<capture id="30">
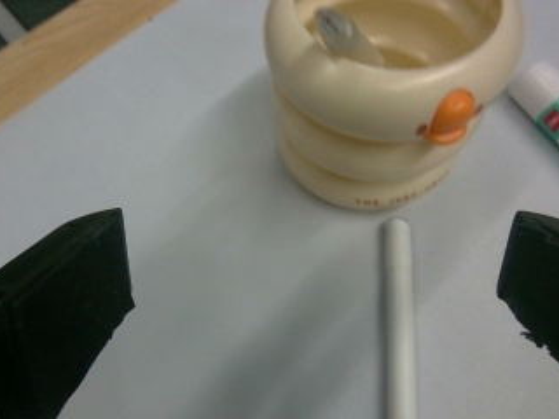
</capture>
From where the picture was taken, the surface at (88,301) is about 72 mm away.
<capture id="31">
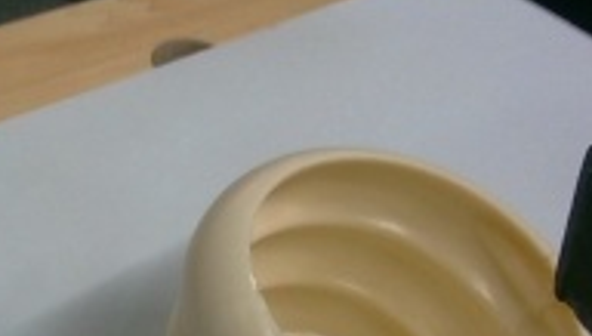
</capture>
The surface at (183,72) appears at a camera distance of 360 mm.
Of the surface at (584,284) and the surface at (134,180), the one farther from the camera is the surface at (134,180).
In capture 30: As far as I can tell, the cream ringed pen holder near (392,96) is 132 mm from the camera.
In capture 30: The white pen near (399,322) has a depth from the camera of 187 mm.
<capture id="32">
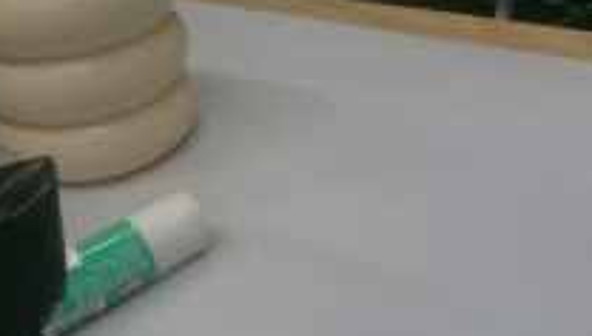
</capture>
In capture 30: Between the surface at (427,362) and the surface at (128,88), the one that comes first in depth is the surface at (427,362).
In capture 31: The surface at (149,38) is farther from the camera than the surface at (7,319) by 178 mm.
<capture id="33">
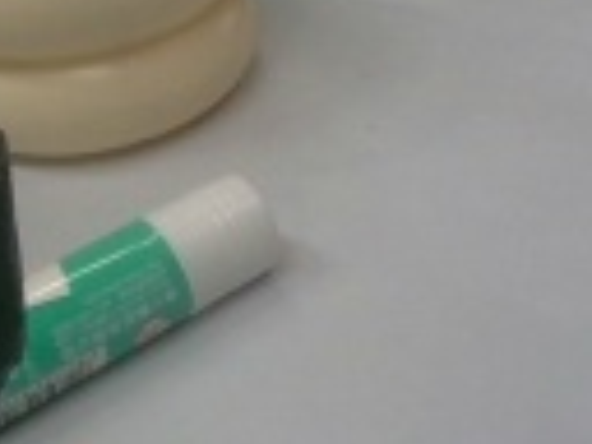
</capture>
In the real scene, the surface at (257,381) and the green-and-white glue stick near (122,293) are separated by 35 mm, point to point.
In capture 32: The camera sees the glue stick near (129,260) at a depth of 223 mm.
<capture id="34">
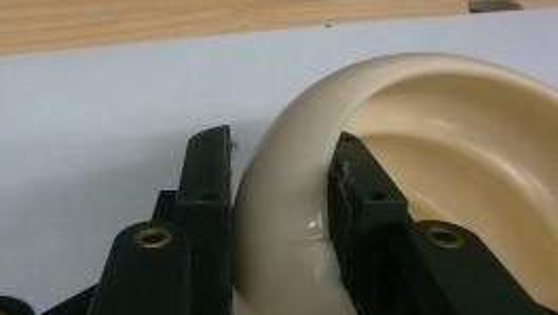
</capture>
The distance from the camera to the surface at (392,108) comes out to 111 mm.
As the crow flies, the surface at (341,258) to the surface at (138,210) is 118 mm.
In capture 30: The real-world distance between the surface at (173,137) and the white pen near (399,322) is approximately 174 mm.
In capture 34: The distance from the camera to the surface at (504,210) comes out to 121 mm.
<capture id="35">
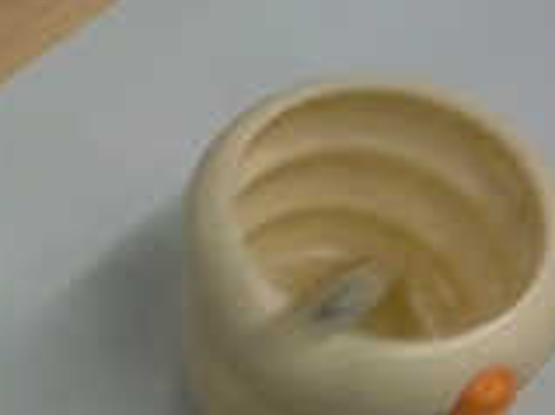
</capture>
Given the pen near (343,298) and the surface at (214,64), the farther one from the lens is the surface at (214,64).
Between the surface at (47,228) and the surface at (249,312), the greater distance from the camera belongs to the surface at (47,228).
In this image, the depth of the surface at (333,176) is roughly 257 mm.
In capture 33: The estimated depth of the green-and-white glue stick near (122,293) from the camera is 224 mm.
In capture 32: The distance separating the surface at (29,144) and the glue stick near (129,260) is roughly 91 mm.
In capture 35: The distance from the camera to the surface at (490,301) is 240 mm.
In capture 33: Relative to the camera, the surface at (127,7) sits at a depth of 267 mm.
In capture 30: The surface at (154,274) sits 209 mm from the camera.
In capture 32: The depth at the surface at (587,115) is 322 mm.
